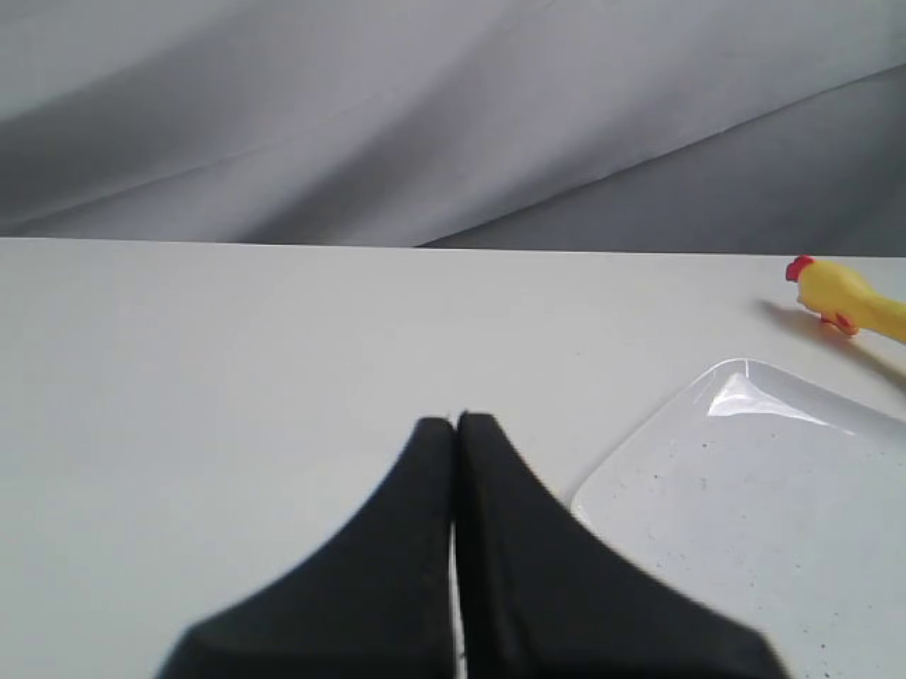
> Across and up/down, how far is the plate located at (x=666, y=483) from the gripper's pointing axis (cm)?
Move the gripper 12.2 cm to the right and 16.4 cm down.
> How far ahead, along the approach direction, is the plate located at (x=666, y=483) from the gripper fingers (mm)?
241 mm in the pointing direction.
